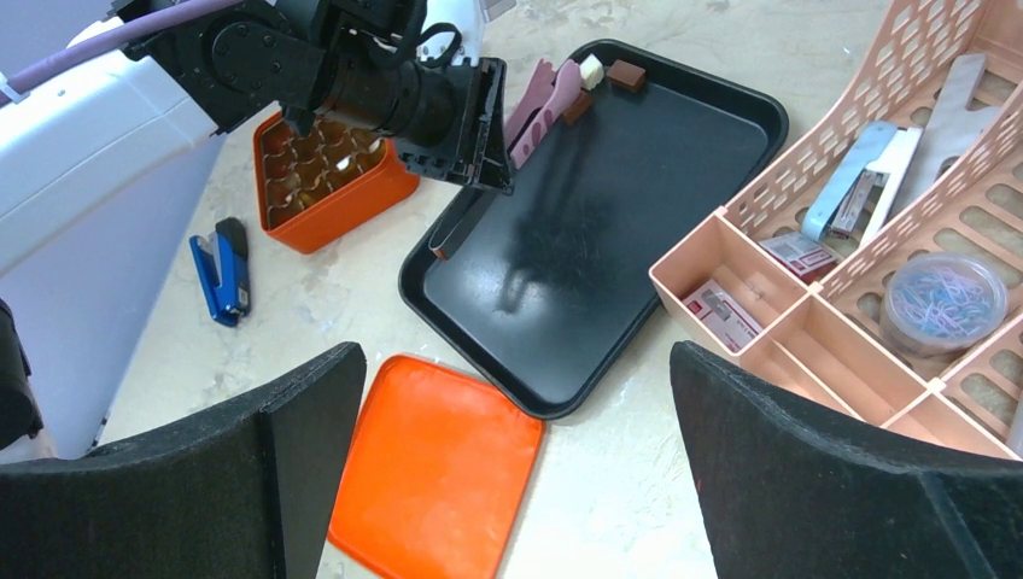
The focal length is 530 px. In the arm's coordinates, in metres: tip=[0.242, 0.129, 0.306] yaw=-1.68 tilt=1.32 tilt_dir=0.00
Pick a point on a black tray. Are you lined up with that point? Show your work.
Black tray: at (538, 300)
Going straight down, the gripper lands at: (672, 458)
Gap right in the image ~ -0.107 m
Gap up in the image ~ 0.146 m
Image right, in the arm's axes = (cos(yaw), sin(yaw)) = (cos(-1.68), sin(-1.68)) = (-0.109, -0.994)
Image up, in the arm's axes = (-sin(yaw), cos(yaw)) = (0.994, -0.109)
Move = gap right * image right + gap up * image up = -0.107 * (-0.109, -0.994) + 0.146 * (0.994, -0.109) = (0.157, 0.090) m
Target = tip + move = (0.242, 0.129) + (0.157, 0.090) = (0.399, 0.219) m
Length of the move = sqrt(0.157**2 + 0.090**2) = 0.181 m
Lined up (within 0.02 m)? 0.181 >= 0.02, so no
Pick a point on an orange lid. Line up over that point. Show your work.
Orange lid: at (445, 443)
Going straight down, the gripper lands at: (672, 458)
Gap right in the image ~ -0.200 m
Gap up in the image ~ 0.021 m
Image right, in the arm's axes = (cos(yaw), sin(yaw)) = (cos(-1.68), sin(-1.68)) = (-0.109, -0.994)
Image up, in the arm's axes = (-sin(yaw), cos(yaw)) = (0.994, -0.109)
Move = gap right * image right + gap up * image up = -0.200 * (-0.109, -0.994) + 0.021 * (0.994, -0.109) = (0.043, 0.197) m
Target = tip + move = (0.242, 0.129) + (0.043, 0.197) = (0.285, 0.326) m
Length of the move = sqrt(0.043**2 + 0.197**2) = 0.202 m
Already lined up (within 0.02 m)? 0.202 >= 0.02, so no
